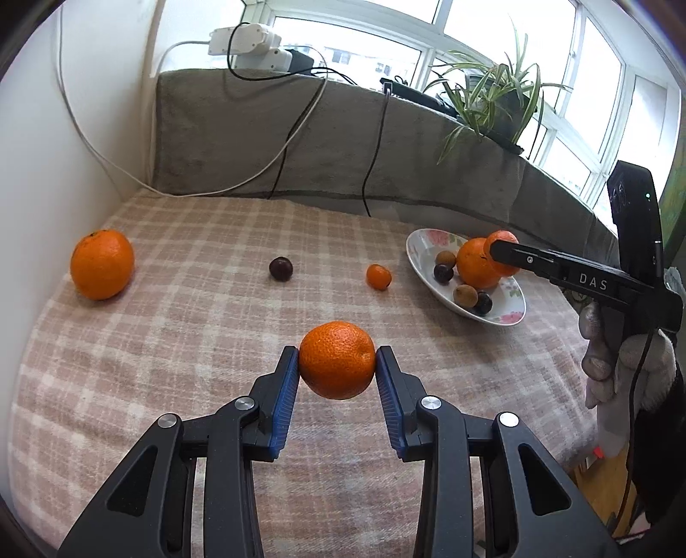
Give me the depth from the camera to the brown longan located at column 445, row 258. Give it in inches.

13 inches

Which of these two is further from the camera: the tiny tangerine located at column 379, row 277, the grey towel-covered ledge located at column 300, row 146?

the grey towel-covered ledge

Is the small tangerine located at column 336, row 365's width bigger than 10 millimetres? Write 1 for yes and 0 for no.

1

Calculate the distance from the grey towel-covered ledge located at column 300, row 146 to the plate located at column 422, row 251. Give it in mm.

230 millimetres

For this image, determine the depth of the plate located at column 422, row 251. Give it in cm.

33 centimetres

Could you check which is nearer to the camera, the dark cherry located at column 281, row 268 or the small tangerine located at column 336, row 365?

the small tangerine

